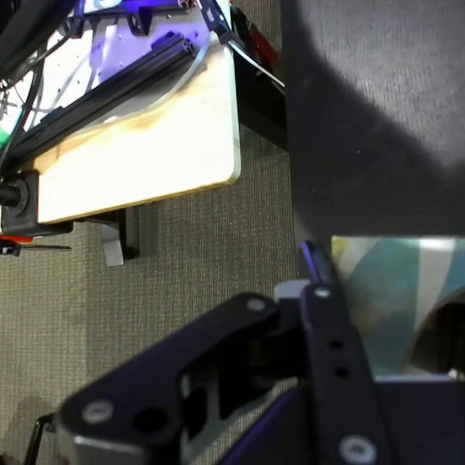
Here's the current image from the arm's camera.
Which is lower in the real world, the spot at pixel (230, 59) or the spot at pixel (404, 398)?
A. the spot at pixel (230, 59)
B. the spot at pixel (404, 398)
A.
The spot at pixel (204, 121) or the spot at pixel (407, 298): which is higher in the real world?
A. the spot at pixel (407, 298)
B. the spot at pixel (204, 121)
A.
